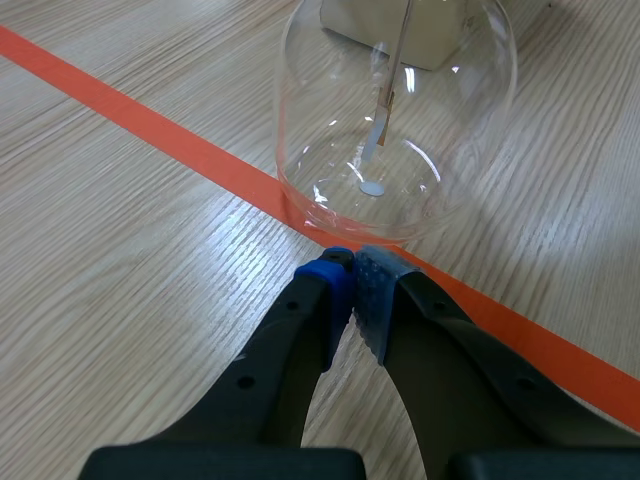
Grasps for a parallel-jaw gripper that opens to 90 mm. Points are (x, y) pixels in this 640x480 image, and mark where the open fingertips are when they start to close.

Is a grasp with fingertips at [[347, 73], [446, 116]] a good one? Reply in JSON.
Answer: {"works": true}

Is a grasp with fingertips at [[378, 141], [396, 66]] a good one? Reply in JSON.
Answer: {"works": true}

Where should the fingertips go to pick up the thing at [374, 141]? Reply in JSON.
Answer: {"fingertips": [[360, 84], [419, 96]]}

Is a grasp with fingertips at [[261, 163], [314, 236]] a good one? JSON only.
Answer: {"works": true}

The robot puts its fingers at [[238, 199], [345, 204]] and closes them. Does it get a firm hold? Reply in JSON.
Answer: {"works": false, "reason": "blocked"}

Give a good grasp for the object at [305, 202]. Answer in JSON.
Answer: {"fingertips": [[282, 215], [306, 185]]}

